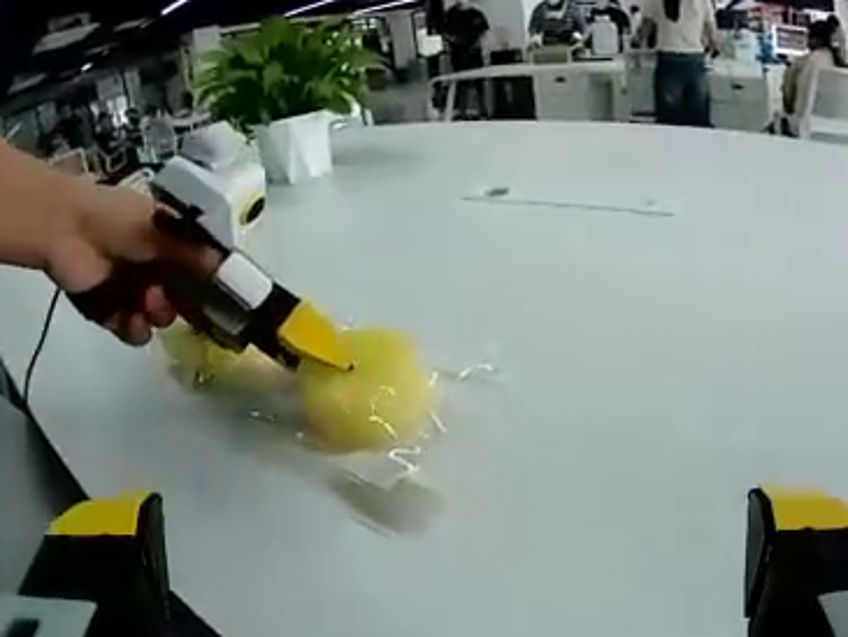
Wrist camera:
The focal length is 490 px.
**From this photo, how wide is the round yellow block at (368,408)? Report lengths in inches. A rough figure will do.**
3 inches

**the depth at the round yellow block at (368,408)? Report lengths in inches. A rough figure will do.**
10 inches

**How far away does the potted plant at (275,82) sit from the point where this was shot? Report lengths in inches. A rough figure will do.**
30 inches

